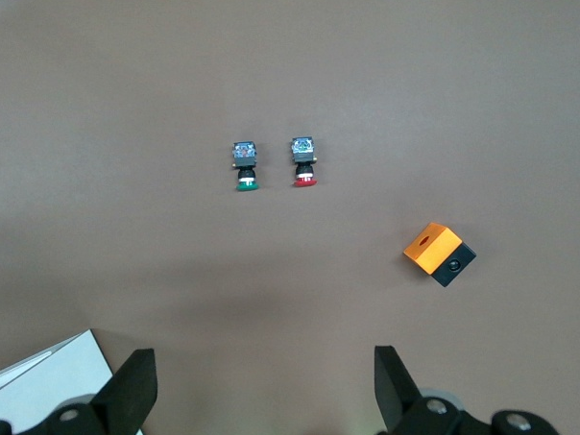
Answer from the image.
Input: Less than 46 inches between the lens and the red button at (x=305, y=163)? Return JSON.
Output: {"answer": true}
Input: Distance from the spot at pixel (x=42, y=88) to the red button at (x=305, y=163) in inches? Round it. Return JSON.
Output: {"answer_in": 19}
Input: What's the distance to the spot at pixel (x=482, y=98) from the camera position in inches? Round it. Return JSON.
Output: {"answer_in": 24}
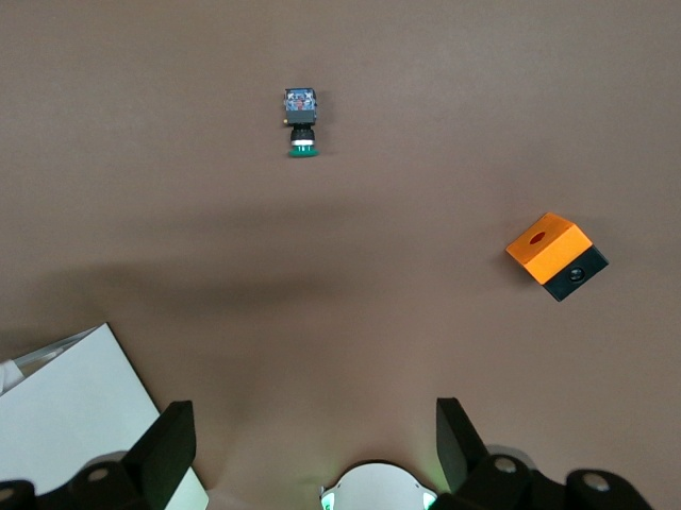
Input: Less than 7.8 inches between the lens and the green-capped switch at (x=301, y=119)? Return JSON.
Output: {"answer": false}
Input: Distance from the green-capped switch at (x=301, y=119) to the spot at pixel (x=338, y=95) in inches? Round it. Return JSON.
Output: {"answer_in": 2}
Input: What's the distance to the orange box at (x=553, y=255) from the camera position in inches? Round it. Return JSON.
Output: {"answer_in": 18}
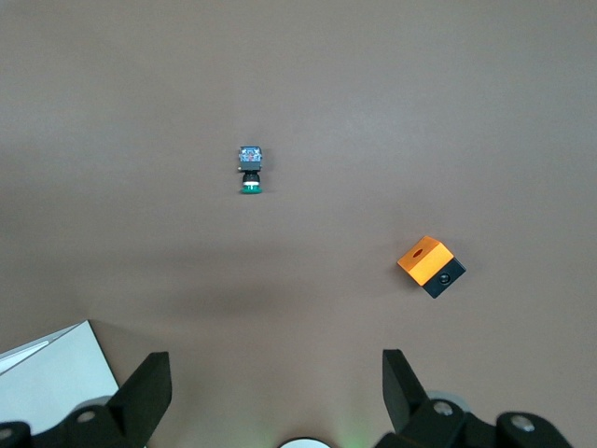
Input: Less than 40 inches between the lens and the cabinet at (x=47, y=382)? Return JSON.
Output: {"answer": true}
Input: Distance from the spot at pixel (x=394, y=371) to the cabinet at (x=47, y=382) in inches? Round it. Return JSON.
Output: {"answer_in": 24}
Input: What's the distance to the green-capped switch at (x=250, y=168) from the camera position in inches? Round it. Return JSON.
Output: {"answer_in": 24}
